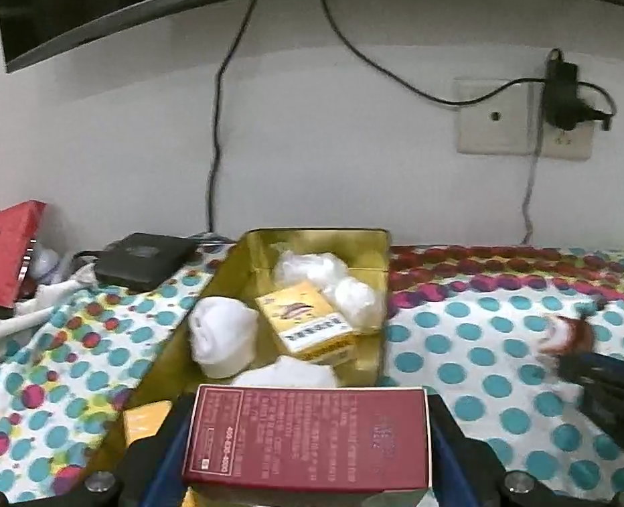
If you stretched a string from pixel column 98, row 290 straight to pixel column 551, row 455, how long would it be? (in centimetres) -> 49.5 centimetres
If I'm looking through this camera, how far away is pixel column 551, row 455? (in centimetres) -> 21.8 centimetres
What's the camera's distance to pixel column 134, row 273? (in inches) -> 18.1 inches
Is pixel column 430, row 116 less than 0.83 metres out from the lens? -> yes
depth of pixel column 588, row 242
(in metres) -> 0.452 metres
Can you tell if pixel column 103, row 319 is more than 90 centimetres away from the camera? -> no
